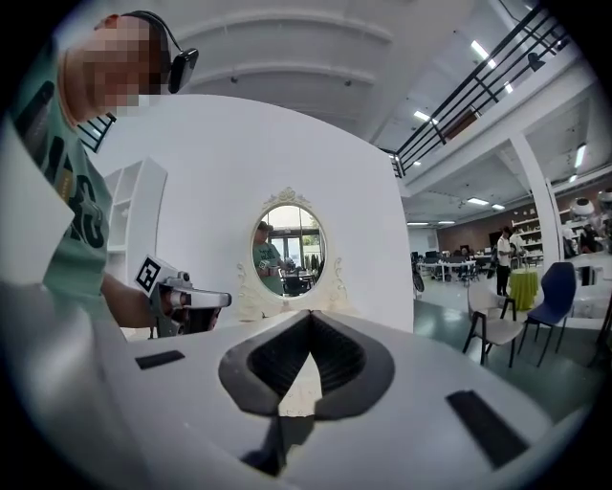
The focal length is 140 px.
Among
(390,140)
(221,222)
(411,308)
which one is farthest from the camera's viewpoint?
(390,140)

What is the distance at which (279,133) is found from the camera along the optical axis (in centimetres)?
96.8

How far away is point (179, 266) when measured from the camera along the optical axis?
29.21 inches

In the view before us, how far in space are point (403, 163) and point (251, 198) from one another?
3916 mm

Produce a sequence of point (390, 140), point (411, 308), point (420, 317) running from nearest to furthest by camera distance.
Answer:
1. point (411, 308)
2. point (420, 317)
3. point (390, 140)

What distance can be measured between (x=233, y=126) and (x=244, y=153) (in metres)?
0.344

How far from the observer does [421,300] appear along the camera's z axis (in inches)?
111.71

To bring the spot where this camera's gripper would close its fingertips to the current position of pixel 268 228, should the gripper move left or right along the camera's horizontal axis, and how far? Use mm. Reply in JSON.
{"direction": "left", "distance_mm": 248}

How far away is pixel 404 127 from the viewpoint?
11.868ft

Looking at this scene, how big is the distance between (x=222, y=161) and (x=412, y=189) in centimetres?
362.7

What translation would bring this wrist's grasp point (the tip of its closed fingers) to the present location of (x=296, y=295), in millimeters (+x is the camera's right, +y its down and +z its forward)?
(-67, 272, 742)

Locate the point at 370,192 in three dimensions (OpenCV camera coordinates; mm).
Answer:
(458, -366, 1004)

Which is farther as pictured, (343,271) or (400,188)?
(400,188)

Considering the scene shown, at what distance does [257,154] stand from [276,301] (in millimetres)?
998

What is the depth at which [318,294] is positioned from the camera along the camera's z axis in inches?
32.87

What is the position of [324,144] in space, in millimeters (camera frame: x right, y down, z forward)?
(122, -771, 1011)

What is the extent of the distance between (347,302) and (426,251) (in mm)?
6410

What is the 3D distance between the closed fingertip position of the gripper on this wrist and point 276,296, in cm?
77.9

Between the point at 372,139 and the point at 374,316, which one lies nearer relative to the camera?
the point at 374,316

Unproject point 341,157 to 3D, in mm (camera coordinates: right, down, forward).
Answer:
(253, -652, 1013)

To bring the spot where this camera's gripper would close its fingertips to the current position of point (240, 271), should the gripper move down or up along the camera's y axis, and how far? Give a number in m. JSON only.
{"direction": "down", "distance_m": 0.121}

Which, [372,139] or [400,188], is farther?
[372,139]

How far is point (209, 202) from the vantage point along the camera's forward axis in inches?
32.41

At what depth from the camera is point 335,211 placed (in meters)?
0.926

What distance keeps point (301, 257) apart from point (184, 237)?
78.7cm

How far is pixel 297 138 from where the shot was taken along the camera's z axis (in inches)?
38.71

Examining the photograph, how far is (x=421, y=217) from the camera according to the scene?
16.447 feet
